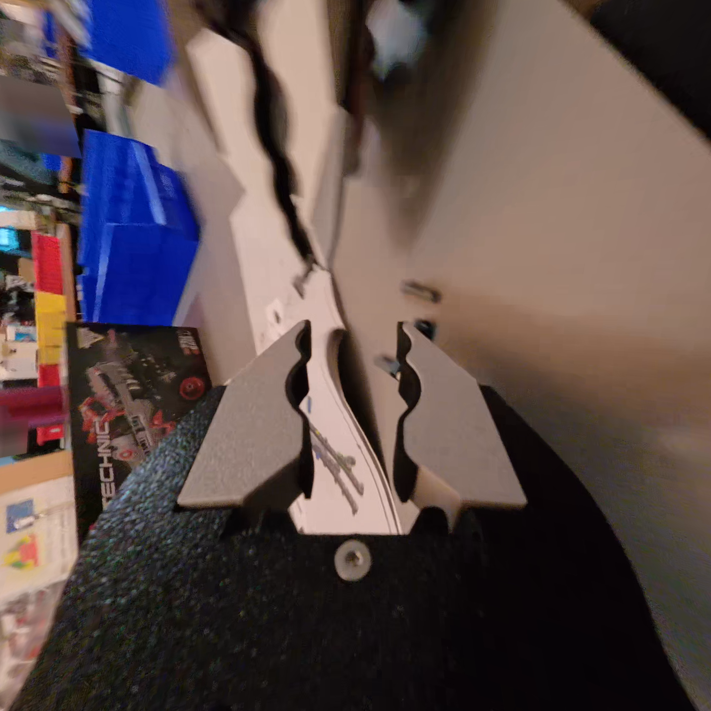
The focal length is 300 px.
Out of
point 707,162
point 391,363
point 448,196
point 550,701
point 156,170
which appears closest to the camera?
point 550,701

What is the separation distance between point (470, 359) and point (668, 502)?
0.092 m

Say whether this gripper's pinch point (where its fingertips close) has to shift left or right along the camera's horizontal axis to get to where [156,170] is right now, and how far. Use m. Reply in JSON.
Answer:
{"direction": "left", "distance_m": 0.285}

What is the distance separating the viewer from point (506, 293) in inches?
5.95

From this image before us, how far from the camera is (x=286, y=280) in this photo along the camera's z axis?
0.278 meters

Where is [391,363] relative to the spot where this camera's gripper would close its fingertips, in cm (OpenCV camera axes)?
(2.4, 2.0, 4.8)

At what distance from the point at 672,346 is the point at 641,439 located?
38 millimetres

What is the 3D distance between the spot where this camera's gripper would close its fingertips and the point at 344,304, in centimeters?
8.1

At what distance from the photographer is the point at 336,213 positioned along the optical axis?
13.7cm

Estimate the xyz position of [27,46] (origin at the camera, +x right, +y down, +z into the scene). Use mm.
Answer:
(-2599, -2455, 2367)

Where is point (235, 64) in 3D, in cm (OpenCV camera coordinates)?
(-5.0, -12.1, 12.5)

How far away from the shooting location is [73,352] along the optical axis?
0.326 meters

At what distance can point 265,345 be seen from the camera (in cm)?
30.1

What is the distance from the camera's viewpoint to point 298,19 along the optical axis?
0.109 m

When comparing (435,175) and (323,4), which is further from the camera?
(435,175)

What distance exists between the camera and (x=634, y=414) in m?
0.120

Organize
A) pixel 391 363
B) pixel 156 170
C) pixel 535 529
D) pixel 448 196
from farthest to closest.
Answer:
pixel 156 170, pixel 391 363, pixel 448 196, pixel 535 529

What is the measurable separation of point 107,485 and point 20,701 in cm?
31.6

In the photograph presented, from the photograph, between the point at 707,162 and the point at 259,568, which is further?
the point at 707,162

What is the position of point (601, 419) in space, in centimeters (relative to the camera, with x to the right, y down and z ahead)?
(10.4, 2.7, 12.7)

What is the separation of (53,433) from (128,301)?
5.485 feet

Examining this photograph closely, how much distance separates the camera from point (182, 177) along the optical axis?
468mm

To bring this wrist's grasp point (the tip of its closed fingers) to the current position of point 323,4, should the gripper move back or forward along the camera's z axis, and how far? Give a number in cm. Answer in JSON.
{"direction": "back", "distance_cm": 4.8}

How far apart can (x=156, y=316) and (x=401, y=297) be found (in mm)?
460

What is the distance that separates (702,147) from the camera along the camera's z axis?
0.105m

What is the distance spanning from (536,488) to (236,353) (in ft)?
1.115

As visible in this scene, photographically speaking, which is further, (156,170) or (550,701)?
(156,170)
